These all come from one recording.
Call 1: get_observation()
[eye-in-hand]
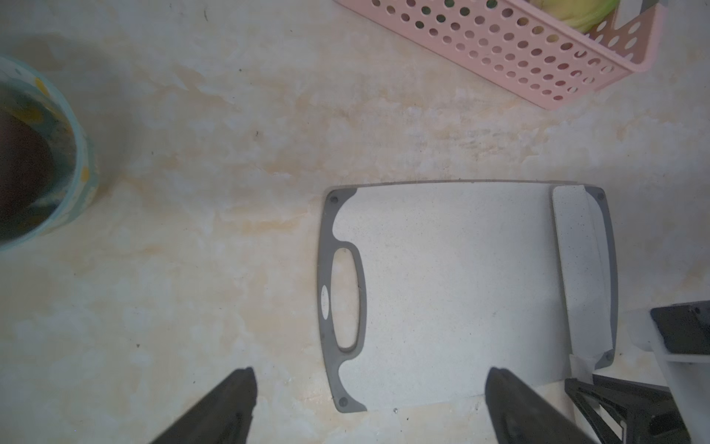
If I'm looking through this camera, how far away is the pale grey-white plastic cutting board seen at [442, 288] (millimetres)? 251 millimeters
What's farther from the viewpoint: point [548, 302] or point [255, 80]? point [548, 302]
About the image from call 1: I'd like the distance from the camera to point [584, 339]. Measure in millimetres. 282 millimeters
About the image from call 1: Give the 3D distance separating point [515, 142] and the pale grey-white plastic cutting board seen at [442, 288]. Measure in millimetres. 173 millimeters
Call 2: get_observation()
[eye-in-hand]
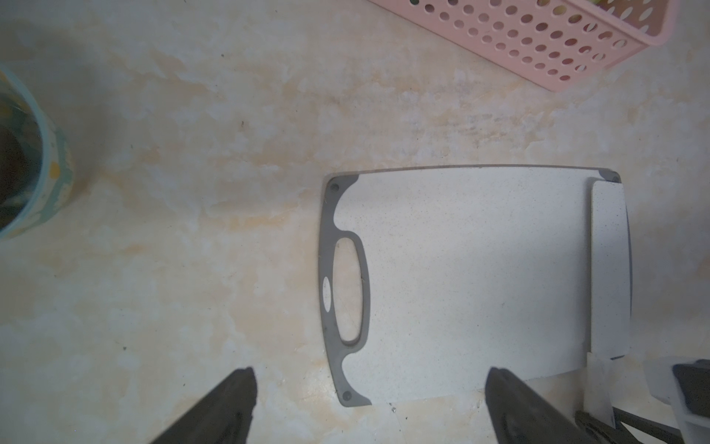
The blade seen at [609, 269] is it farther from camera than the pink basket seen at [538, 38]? yes
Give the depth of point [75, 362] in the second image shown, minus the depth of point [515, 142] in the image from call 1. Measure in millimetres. -85 millimeters
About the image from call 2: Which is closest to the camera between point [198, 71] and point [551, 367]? point [198, 71]
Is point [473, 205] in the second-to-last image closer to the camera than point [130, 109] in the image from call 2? no
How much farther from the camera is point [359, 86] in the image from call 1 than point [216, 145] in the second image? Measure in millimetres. 36 millimeters
